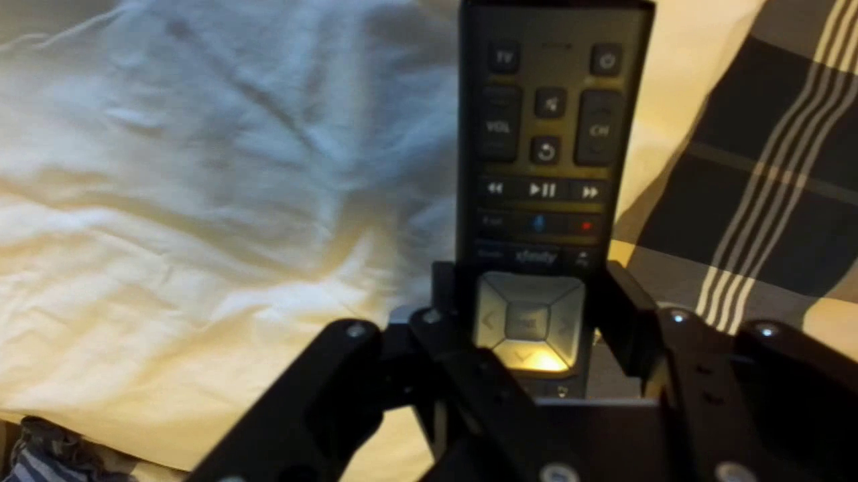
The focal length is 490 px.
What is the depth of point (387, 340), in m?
0.123
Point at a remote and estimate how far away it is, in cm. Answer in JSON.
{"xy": [552, 54], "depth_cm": 12.5}
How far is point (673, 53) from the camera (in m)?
0.261
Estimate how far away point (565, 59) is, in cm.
12.5
